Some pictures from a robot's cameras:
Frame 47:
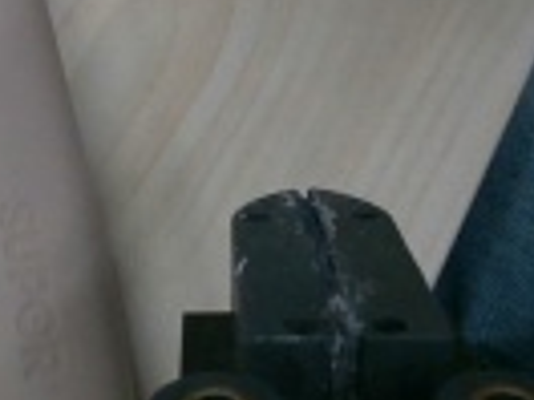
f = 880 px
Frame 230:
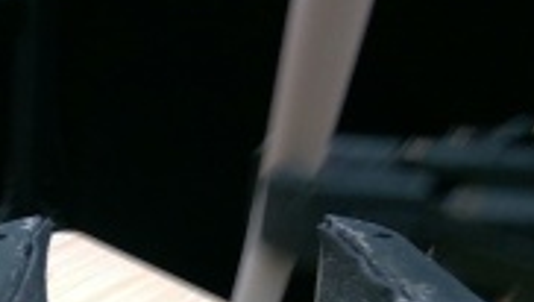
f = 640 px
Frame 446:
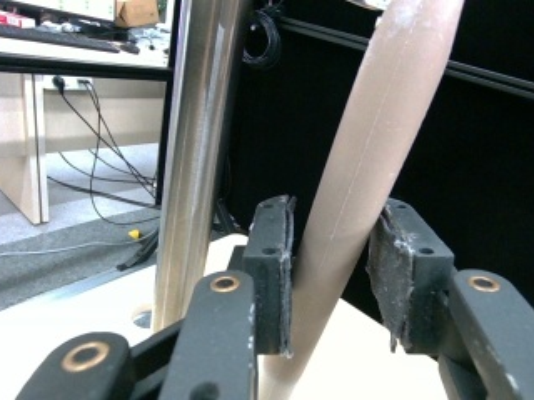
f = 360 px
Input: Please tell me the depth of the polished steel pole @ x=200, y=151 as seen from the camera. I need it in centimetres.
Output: Looks like 11.5 cm.
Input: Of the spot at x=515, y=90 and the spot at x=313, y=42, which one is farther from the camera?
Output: The spot at x=313, y=42 is farther.
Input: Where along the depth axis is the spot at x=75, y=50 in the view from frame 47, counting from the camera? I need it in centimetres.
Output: It's about 14.8 cm away.
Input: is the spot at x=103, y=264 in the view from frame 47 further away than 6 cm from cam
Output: yep
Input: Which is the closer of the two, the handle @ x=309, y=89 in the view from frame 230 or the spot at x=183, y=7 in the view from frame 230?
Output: The handle @ x=309, y=89 in the view from frame 230.
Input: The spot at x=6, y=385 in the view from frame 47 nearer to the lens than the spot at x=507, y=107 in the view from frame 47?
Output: yep
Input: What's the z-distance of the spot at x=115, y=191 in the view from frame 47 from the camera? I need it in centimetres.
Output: 14.3 cm.
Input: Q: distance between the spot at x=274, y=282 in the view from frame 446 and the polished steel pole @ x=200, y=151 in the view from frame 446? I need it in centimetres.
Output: 5.4 cm or so.
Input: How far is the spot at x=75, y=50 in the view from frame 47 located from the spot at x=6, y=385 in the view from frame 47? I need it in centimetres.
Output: It's about 5.9 cm.
